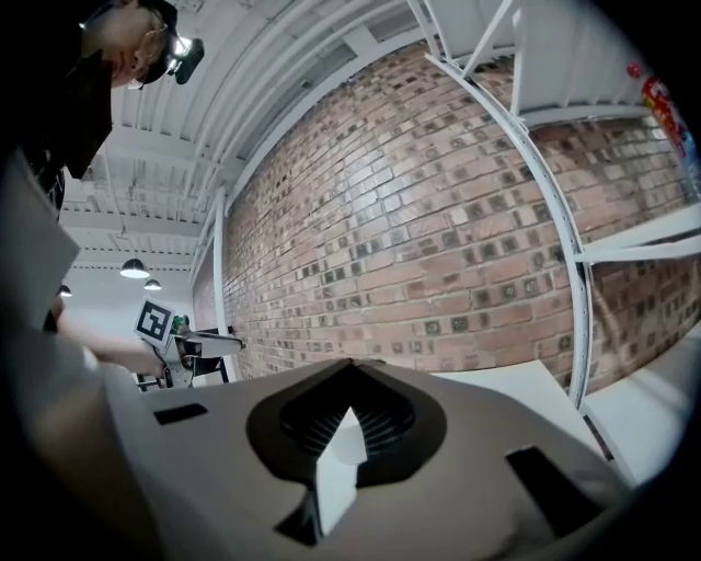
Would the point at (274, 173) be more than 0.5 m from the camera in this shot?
Yes.

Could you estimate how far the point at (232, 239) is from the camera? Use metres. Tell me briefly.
1.549 m, roughly.

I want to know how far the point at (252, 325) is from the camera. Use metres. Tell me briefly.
Somewhere near 1.193 m.

